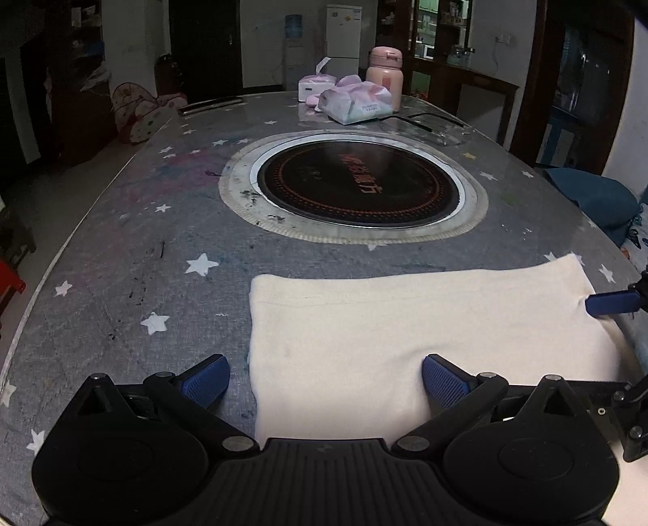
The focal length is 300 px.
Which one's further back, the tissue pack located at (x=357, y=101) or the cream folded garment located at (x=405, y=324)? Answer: the tissue pack
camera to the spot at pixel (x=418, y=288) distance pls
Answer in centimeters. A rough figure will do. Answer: 19 centimeters
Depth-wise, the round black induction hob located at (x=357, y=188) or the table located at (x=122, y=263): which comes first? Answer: the table
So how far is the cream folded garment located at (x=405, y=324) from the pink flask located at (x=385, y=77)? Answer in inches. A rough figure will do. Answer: 22 inches
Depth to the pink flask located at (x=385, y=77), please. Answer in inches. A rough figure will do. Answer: 20 inches
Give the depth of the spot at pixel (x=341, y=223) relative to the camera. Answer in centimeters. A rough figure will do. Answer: 26 centimeters
